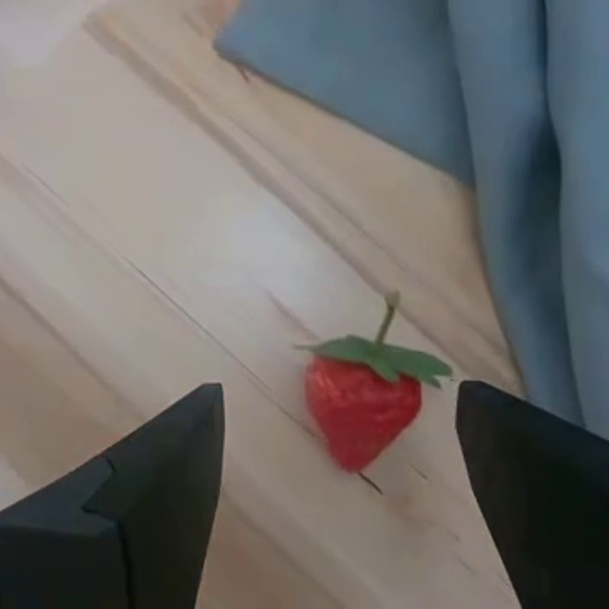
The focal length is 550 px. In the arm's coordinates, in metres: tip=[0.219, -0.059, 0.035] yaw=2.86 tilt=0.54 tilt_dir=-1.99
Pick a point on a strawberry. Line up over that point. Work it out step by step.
Strawberry: at (362, 401)
Going straight down, the gripper lands at: (320, 403)
Gap right in the image ~ 0.010 m
Gap up in the image ~ 0.001 m
Image right, in the arm's axes = (cos(yaw), sin(yaw)) = (cos(2.86), sin(2.86)) = (-0.961, 0.278)
Image up, in the arm's axes = (-sin(yaw), cos(yaw)) = (-0.278, -0.961)
Move = gap right * image right + gap up * image up = 0.010 * (-0.961, 0.278) + 0.001 * (-0.278, -0.961) = (-0.010, 0.002) m
Goal = tip + move = (0.219, -0.059) + (-0.010, 0.002) = (0.209, -0.057) m
Distance to move = sqrt((-0.010)**2 + 0.002**2) = 0.010 m
Lined up to begin with (within 0.02 m)? 0.010 < 0.02, so yes
